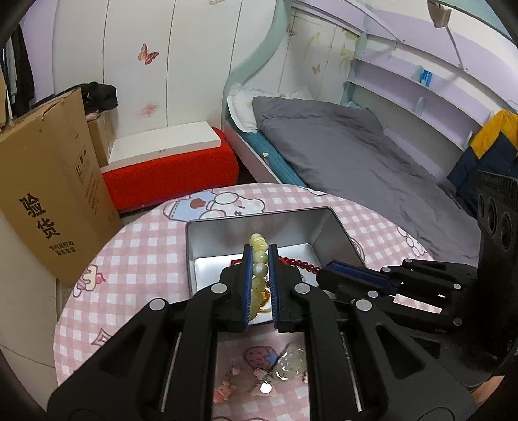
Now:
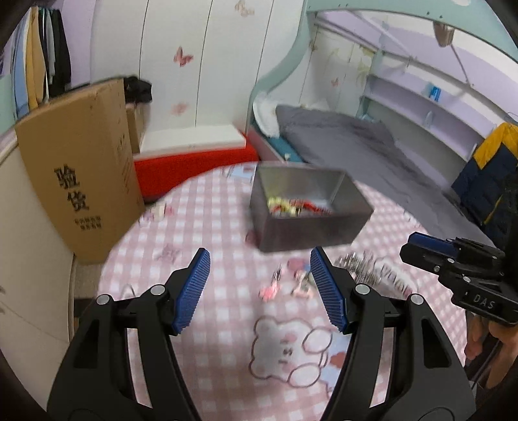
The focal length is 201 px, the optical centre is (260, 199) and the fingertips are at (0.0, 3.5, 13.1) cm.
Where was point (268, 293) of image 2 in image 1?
[219, 395]
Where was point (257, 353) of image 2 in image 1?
out of view
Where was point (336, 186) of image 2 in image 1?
[317, 223]
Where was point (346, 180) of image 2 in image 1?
[331, 218]
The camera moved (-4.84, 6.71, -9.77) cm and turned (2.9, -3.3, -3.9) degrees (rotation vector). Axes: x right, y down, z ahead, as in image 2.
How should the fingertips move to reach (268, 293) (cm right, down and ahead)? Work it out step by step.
In image 1: (219, 395)
Lens distortion: too large to triangulate
Estimated depth ≈ 19.6 cm
Right of the camera ≈ 0.9 cm
Down from the camera ≈ 9.9 cm
From the fingertips = (right, down, depth) - fingertips = (0.9, 9.9, 19.6) - (0.0, 3.5, 13.1) = (0.9, 6.4, 6.5) cm
Is that point where the fingertips would close? no
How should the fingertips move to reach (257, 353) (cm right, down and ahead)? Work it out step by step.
In image 1: out of view, so can't triangulate
Estimated depth ≈ 14.4 cm
Right of the camera ≈ -0.3 cm
Down from the camera ≈ 14.1 cm
From the fingertips = (right, down, depth) - fingertips = (-0.3, 14.1, 14.4) - (0.0, 3.5, 13.1) = (-0.3, 10.6, 1.3) cm
Is that point where the fingertips would close? no
